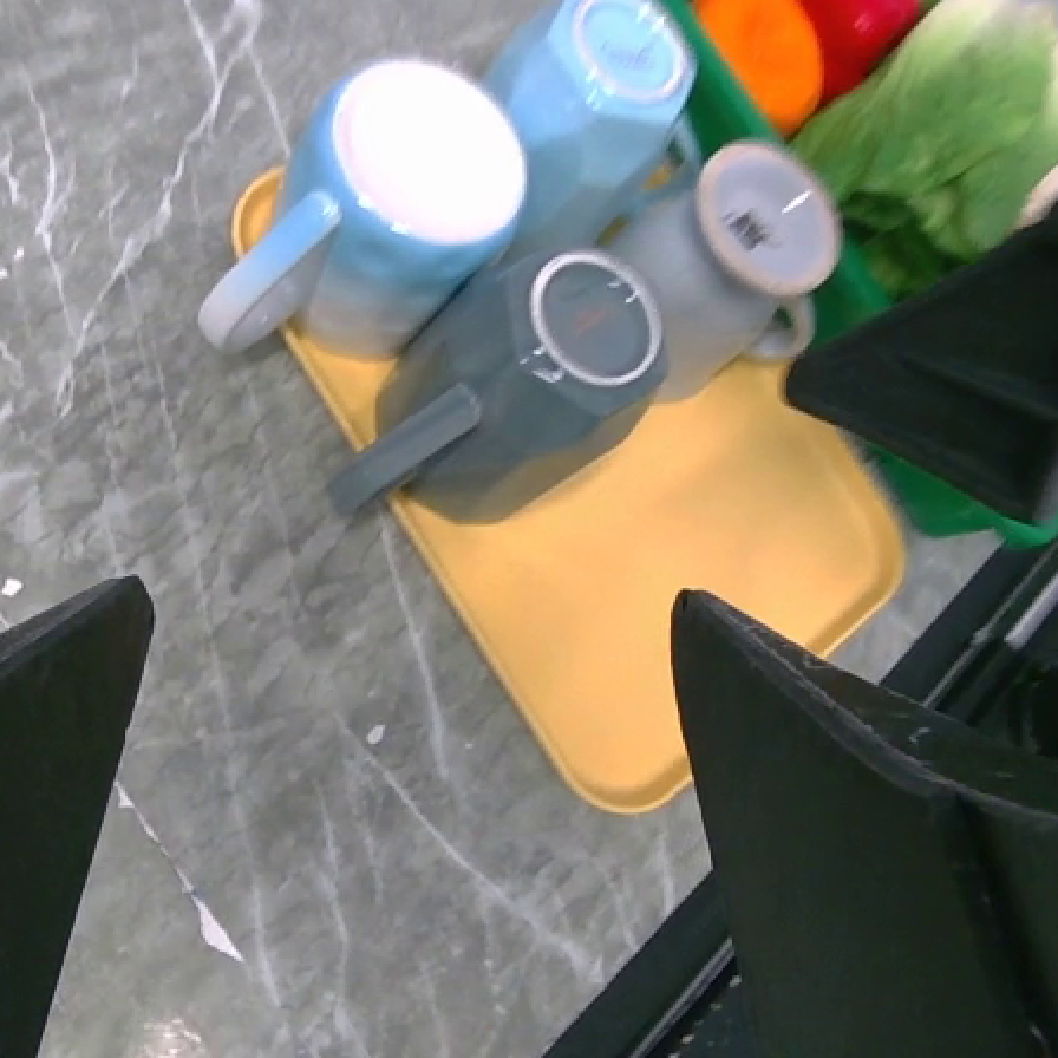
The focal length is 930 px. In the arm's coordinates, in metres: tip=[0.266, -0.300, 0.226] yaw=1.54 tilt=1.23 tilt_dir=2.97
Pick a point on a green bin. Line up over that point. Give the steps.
Green bin: pixel (721, 100)
Where the gripper would land: (225, 717)
Offset right in the image: about 0.190 m
Offset up in the image: about 0.279 m
Image right, in the arm's axes = (cos(yaw), sin(yaw)) = (cos(1.54), sin(1.54)) = (0.031, 1.000)
Image up, in the arm's axes = (-sin(yaw), cos(yaw)) = (-1.000, 0.031)
Move = offset right * image right + offset up * image up = 0.190 * (0.031, 1.000) + 0.279 * (-1.000, 0.031) = (-0.273, 0.199) m
Goal = tip + move = (0.266, -0.300) + (-0.273, 0.199) = (-0.007, -0.101) m
Distance to move = sqrt((-0.273)^2 + 0.199^2) = 0.338 m
Lined up before moving (within 0.02 m)? 0.338 >= 0.02, so no
